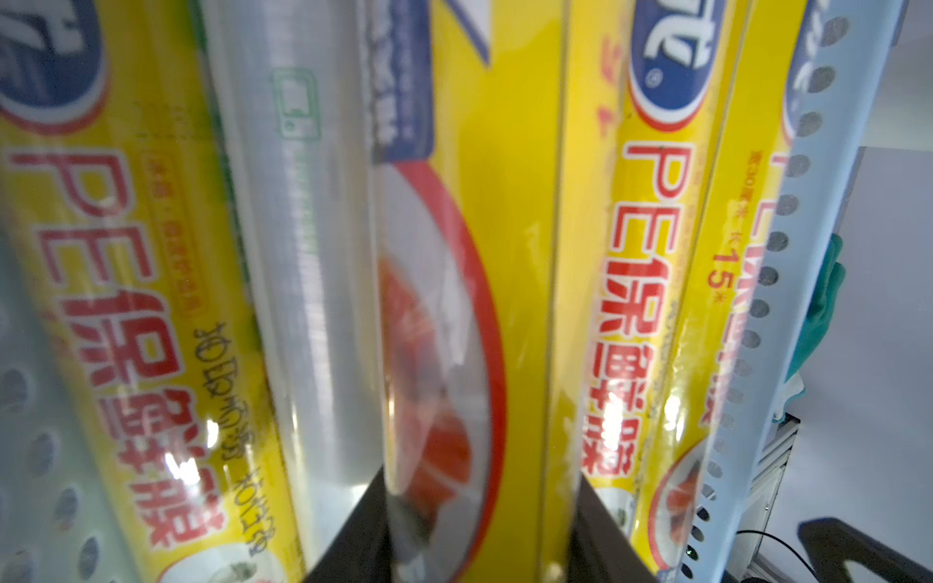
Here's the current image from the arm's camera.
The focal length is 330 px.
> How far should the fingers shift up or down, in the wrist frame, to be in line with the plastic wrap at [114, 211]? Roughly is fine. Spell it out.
Up: seventy-one millimetres.
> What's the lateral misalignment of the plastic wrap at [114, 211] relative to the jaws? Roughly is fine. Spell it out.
Left: seventy millimetres.
